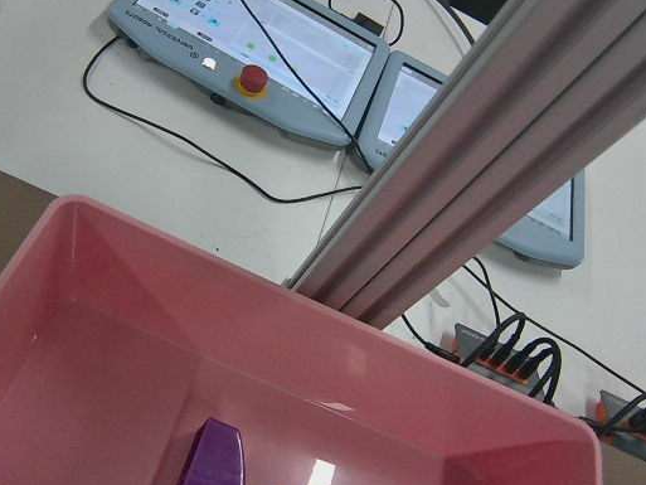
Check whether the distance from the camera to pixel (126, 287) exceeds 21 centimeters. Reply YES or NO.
YES.
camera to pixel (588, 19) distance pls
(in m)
I'd say 0.196 meters.
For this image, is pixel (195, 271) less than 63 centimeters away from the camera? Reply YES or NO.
YES.
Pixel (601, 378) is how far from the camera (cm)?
It's about 65.6 centimeters away.
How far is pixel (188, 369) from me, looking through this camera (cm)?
It's about 36.5 centimeters away.
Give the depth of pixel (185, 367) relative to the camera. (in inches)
Estimated at 14.4 inches.
